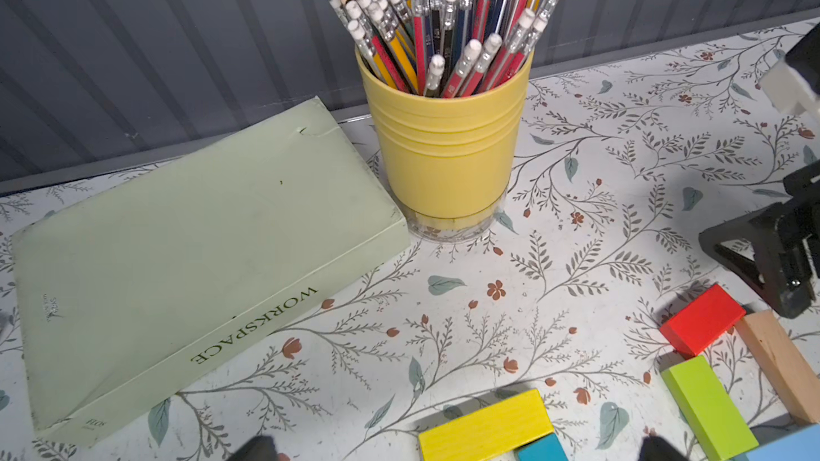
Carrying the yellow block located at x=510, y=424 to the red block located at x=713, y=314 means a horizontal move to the right in the frame.
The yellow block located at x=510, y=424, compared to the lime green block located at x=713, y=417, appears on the left side in the image.
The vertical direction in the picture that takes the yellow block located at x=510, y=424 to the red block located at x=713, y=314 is up.
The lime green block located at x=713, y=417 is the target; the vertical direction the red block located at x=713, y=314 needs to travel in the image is down.
